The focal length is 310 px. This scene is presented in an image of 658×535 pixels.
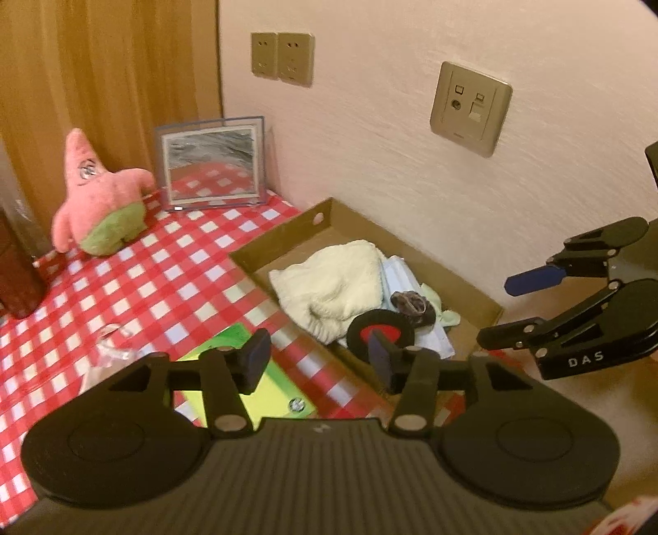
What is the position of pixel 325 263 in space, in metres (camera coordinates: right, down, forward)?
(0.008, 0.001, 0.423)

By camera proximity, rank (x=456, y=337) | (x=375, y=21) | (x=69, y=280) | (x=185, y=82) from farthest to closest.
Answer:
(x=185, y=82) → (x=69, y=280) → (x=456, y=337) → (x=375, y=21)

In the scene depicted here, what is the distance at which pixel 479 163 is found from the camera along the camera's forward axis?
11.92 inches

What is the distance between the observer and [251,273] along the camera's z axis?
460 mm

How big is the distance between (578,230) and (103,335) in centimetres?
62.7

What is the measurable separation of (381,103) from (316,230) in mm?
244

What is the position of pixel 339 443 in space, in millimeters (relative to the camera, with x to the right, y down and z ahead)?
(4, 37, 55)

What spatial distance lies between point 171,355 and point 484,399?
1.291ft

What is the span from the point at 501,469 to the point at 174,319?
43.8 centimetres

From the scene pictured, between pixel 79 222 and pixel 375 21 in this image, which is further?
pixel 79 222

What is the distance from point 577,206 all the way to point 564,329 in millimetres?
191

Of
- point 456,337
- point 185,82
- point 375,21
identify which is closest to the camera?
point 375,21

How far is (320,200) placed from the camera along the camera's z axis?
0.558m

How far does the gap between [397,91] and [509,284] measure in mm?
268

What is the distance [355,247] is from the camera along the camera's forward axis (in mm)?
425

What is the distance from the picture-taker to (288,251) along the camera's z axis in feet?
1.647

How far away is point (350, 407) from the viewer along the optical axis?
12.96 inches

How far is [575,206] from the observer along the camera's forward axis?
23.3 cm

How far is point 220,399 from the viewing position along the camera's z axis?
0.070 meters

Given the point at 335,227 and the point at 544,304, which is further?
the point at 335,227

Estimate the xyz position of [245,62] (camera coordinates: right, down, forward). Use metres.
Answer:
(-0.149, -0.399, 0.507)

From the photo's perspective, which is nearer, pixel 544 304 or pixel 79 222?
pixel 544 304

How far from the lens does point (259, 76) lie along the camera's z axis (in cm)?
50.1
